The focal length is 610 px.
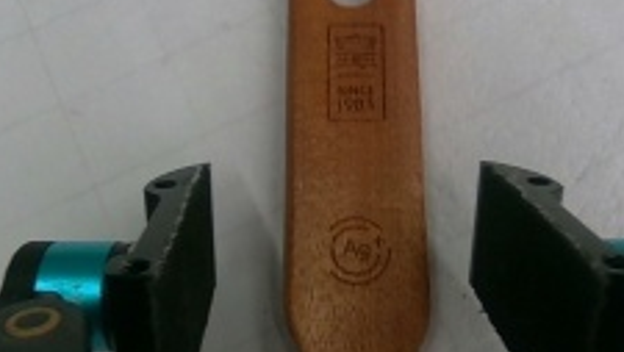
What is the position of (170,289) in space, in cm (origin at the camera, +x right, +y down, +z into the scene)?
(-1.7, 1.4, 7.1)

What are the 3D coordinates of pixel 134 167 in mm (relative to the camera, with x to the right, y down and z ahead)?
(-34, -2, 115)

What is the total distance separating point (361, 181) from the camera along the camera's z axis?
108 millimetres

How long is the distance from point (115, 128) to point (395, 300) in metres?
0.06

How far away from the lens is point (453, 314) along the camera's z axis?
10.7cm

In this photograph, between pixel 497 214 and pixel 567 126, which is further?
pixel 567 126

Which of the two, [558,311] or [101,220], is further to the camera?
[101,220]

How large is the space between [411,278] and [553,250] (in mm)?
33

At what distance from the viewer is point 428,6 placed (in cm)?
12.4

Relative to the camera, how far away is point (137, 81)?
0.12m

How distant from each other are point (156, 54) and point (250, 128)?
1.01 inches

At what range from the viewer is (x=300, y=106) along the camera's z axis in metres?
0.11

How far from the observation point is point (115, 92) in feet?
0.39

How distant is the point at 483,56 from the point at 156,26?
6.6 centimetres

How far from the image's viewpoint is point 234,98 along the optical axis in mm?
118

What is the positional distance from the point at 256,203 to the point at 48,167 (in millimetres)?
42

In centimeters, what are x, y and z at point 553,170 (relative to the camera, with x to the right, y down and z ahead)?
(4.5, -0.1, 11.4)

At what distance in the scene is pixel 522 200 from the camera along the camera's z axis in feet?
0.25

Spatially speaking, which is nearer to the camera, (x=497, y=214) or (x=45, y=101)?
(x=497, y=214)

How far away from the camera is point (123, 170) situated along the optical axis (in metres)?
0.12
